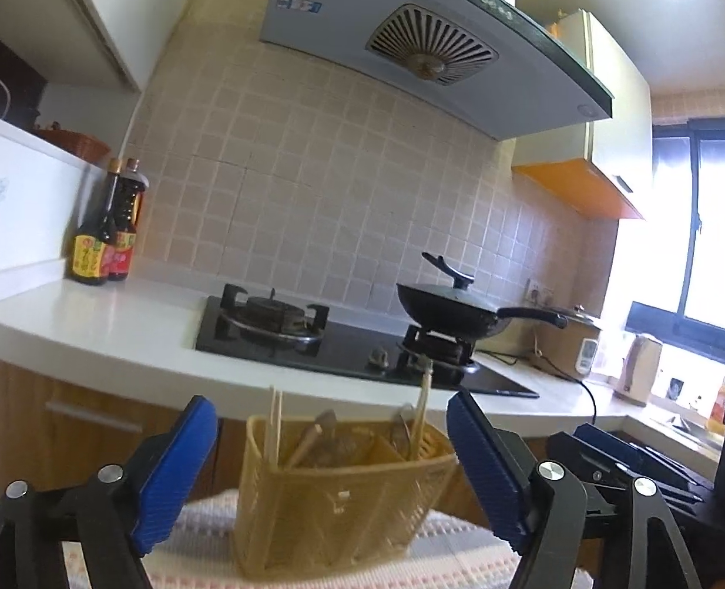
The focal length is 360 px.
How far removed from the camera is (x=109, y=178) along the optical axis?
59.9 cm

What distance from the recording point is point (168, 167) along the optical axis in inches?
33.06

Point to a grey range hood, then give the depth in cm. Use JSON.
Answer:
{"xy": [420, 34], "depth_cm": 74.4}

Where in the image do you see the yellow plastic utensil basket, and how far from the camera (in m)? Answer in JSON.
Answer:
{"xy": [338, 497], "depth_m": 0.243}

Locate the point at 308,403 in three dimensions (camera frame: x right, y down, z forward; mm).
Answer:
(-68, 138, 442)

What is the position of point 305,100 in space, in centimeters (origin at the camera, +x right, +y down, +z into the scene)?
(-15.6, -57.4, 94.4)

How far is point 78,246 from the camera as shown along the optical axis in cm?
57.0

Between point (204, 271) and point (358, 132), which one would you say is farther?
point (358, 132)

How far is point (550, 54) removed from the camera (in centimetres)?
64.6

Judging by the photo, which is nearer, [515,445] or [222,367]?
[515,445]

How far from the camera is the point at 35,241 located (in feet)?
1.446

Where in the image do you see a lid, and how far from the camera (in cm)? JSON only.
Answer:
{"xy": [457, 292], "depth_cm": 85.1}

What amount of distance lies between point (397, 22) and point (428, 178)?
52.0 centimetres

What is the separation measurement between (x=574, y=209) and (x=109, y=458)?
1.802 m

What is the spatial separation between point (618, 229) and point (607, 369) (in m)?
0.648

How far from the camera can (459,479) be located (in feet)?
1.972

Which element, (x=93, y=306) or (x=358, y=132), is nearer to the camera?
(x=93, y=306)

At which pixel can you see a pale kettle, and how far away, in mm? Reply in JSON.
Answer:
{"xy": [639, 369], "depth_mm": 1007}

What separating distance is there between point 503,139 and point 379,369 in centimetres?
103.1

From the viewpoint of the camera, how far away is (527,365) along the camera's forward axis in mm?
1200

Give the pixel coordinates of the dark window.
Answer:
(708,222)

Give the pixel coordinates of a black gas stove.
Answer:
(332,339)

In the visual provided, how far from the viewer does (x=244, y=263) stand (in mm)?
964
